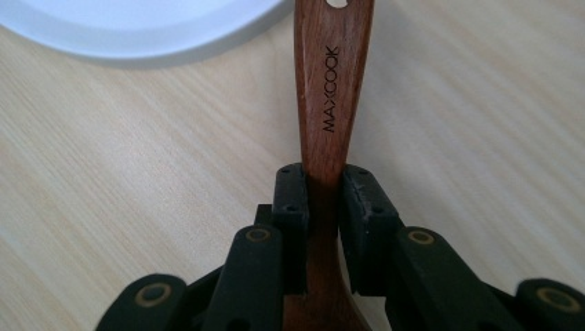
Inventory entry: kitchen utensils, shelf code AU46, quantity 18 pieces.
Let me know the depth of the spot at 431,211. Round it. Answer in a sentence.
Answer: The spot at 431,211 sits 5 inches from the camera.
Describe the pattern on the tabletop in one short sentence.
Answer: The tabletop has a pale, streaky wood-grain pattern.
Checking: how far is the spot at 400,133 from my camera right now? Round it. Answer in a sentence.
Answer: Measured from the camera, the spot at 400,133 is 5 inches away.
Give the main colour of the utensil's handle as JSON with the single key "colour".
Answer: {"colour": "brown"}
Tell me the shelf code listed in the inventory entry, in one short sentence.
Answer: The shelf code is AU46.
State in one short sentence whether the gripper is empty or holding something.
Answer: The gripper is holding a utensil between its jaws.
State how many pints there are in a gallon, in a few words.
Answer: Eight pints
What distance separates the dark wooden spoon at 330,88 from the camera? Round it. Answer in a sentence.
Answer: The distance between the lens and the dark wooden spoon at 330,88 is 3 inches.
